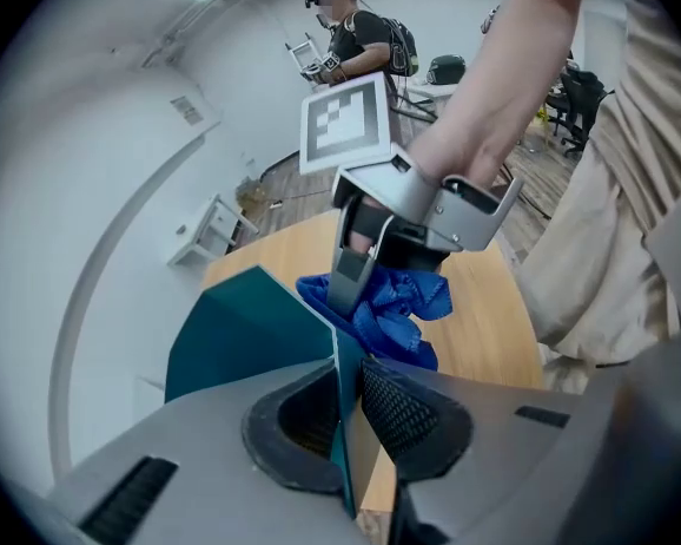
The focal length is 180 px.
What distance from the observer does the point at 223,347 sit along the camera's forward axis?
0.582 feet

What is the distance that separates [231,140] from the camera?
2.754 m

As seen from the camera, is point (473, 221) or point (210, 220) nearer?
point (473, 221)

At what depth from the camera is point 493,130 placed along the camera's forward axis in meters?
0.094

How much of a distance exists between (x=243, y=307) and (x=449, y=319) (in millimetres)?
364

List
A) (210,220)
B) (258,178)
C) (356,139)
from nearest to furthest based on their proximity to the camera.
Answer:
(356,139)
(210,220)
(258,178)

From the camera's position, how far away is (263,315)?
0.188 m

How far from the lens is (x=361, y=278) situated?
5.48 inches

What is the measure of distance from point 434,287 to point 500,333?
0.273m

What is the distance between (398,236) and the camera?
0.520ft

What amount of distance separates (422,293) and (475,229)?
7.2 cm

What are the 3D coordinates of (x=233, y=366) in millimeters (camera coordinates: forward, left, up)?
(187, 131, -113)

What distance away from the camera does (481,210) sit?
0.107 meters

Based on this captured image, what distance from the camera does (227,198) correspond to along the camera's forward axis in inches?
102.26

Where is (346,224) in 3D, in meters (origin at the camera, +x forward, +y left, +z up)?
(0.135, -0.005, 0.037)

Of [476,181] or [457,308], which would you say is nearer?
[476,181]

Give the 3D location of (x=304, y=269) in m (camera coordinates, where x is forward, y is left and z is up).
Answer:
(0.544, 0.111, 0.009)

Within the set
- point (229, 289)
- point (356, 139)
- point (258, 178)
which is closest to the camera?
point (356, 139)

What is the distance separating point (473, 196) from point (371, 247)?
92 mm

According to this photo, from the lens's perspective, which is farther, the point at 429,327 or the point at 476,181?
the point at 429,327

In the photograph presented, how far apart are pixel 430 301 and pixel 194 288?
2.457 meters

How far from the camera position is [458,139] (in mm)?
101

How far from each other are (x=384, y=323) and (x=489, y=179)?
155 millimetres
